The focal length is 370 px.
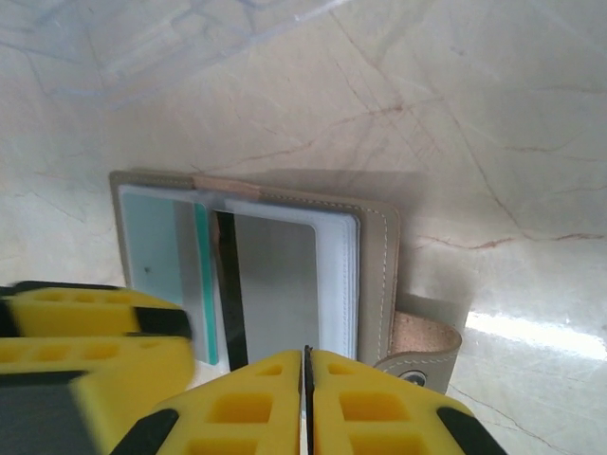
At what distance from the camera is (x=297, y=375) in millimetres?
75

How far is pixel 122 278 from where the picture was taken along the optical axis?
9.17 inches

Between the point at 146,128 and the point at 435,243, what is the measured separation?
0.484 ft

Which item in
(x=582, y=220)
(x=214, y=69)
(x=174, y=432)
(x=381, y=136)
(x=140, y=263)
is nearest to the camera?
(x=174, y=432)

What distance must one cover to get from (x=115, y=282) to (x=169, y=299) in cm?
6.9

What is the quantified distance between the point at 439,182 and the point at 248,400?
0.09m

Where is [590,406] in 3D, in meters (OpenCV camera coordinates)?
(0.094, 0.057, 0.119)

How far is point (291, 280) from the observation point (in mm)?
145

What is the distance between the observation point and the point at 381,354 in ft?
0.46

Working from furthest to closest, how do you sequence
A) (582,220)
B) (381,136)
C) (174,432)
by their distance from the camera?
(381,136) → (582,220) → (174,432)

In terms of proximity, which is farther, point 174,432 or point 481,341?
point 481,341

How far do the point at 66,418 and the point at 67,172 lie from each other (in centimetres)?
18.4

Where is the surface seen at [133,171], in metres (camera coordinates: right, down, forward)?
(-0.090, -0.031, 0.200)

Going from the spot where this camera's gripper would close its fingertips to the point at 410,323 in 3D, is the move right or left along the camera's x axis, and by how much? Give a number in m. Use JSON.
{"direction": "right", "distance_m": 0.040}

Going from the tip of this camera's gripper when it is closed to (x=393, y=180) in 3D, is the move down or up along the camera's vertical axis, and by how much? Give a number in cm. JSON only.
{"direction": "up", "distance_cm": 5.2}

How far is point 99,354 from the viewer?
0.369ft

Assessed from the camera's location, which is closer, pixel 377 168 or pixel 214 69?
pixel 377 168

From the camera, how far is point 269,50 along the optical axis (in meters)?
0.14

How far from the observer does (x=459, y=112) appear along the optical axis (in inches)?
4.54

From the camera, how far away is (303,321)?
148 millimetres

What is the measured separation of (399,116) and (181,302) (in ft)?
0.45

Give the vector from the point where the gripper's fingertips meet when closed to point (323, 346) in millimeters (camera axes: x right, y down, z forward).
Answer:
(8, 11, 54)

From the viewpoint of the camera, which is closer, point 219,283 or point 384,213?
point 384,213

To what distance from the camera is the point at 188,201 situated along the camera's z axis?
0.17 metres

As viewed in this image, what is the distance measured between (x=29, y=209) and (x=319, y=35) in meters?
0.25

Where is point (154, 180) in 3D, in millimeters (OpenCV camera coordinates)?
(-74, -25, 190)

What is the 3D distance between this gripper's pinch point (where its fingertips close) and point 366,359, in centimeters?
5.8
